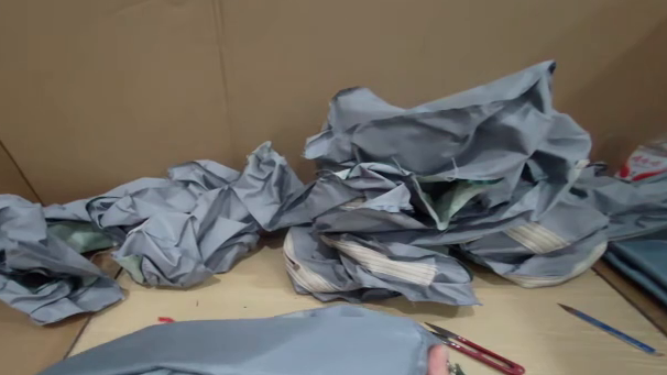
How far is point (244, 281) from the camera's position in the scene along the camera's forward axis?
0.449 meters

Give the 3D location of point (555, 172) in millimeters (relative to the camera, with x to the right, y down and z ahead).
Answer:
(219, -12, 421)

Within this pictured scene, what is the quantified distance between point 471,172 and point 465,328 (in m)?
0.238

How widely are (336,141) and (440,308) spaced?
1.006ft

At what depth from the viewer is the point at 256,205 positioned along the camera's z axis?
19.13 inches

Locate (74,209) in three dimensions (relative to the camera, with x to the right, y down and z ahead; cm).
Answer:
(-35.7, 3.3, 43.6)

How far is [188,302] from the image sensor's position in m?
0.394

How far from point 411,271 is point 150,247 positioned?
306 millimetres

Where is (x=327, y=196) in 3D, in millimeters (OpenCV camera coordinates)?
(-8, 15, 403)

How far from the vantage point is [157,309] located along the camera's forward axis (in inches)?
14.77

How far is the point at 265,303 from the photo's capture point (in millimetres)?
406

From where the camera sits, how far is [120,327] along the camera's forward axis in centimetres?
33.5

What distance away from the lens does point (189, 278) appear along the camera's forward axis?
396 millimetres

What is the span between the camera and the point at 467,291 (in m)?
0.407

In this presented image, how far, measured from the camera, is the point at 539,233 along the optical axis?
455mm
